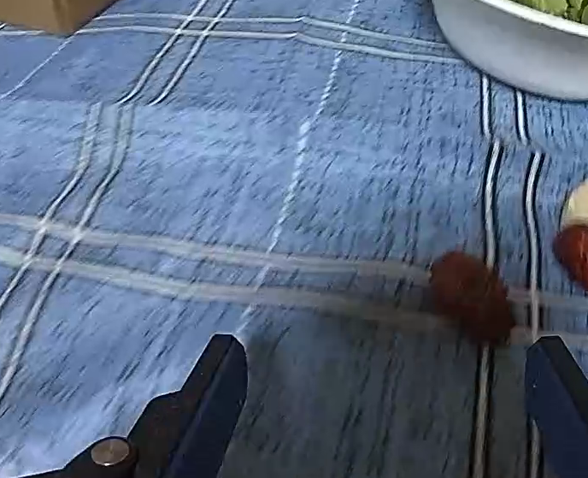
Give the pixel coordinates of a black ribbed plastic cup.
I can't find the black ribbed plastic cup in this picture.
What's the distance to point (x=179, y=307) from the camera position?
155 millimeters
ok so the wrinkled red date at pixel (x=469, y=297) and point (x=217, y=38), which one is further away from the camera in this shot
point (x=217, y=38)
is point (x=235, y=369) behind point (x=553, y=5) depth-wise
nope
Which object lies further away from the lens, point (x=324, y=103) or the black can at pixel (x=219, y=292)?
I can't see the black can here.
